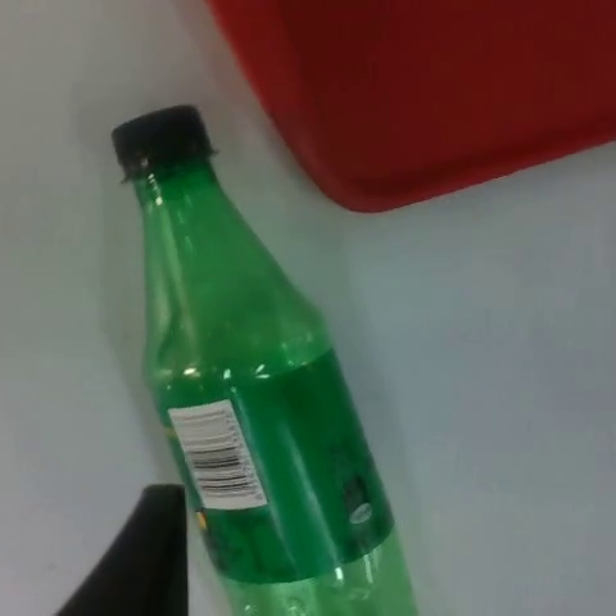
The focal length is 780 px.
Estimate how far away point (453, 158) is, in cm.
29.1
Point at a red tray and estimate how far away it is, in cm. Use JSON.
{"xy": [403, 102], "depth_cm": 28.8}
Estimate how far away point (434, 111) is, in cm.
29.1
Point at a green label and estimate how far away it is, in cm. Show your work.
Position in the image: (289, 501)
Edges: (249, 383), (314, 575)
Apparent size = √((314 - 249)² + (575 - 383)²) = 203 px
Real size ≈ 6.0 cm
Distance from the camera = focal length · real size / apparent size = 780 · 6.0 / 203 = 23.1 cm
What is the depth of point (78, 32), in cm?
27.0
